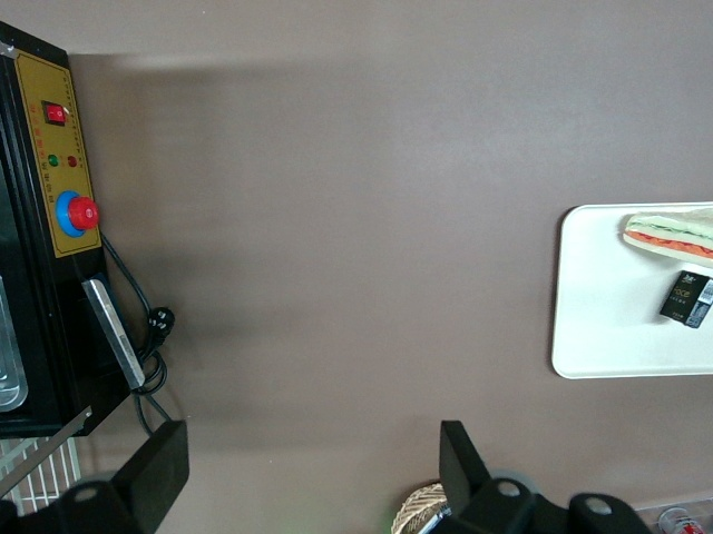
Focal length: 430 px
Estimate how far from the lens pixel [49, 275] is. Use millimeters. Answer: About 479 mm.
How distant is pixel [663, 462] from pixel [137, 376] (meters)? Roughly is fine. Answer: It's about 0.80 m.
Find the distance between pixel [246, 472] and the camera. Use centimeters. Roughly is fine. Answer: Roughly 67 cm.
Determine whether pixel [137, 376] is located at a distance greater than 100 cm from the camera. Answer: no
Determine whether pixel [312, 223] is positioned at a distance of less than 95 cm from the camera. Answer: yes
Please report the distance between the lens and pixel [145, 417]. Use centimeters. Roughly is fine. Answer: Around 65 cm.
